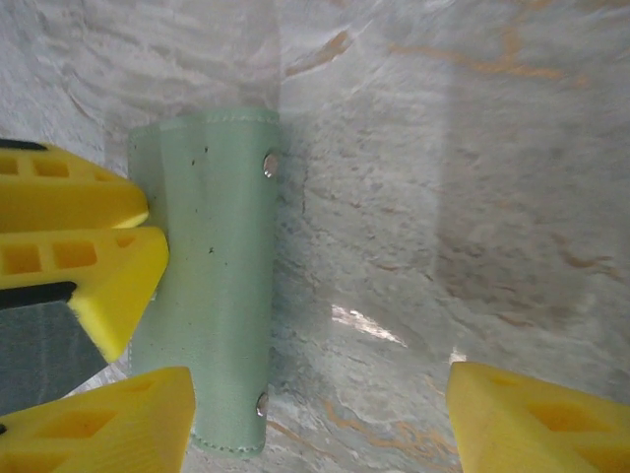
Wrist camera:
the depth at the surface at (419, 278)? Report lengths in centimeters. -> About 10.8 centimeters
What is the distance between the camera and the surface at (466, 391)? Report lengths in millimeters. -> About 83 millimeters
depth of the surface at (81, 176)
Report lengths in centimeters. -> About 12.9 centimeters
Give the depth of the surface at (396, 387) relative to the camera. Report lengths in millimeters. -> About 116 millimeters
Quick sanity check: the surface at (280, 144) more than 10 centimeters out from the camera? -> Yes
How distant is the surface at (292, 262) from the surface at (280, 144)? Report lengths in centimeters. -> About 4.0 centimeters
